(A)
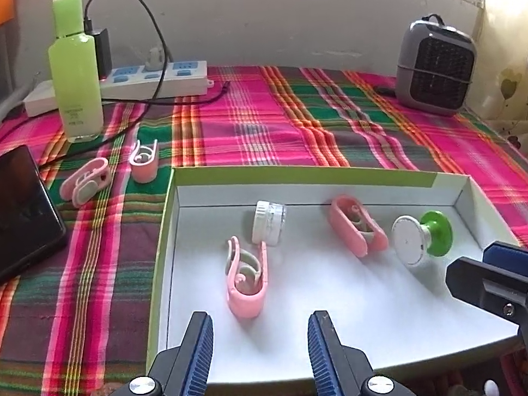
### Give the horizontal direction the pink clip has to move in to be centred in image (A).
left

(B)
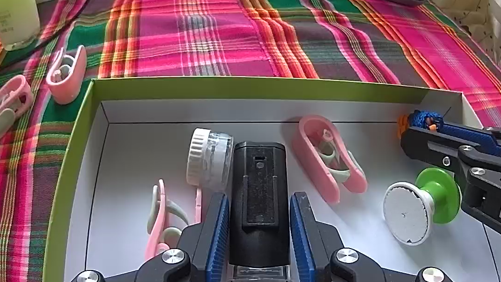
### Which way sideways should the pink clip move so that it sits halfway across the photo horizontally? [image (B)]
left

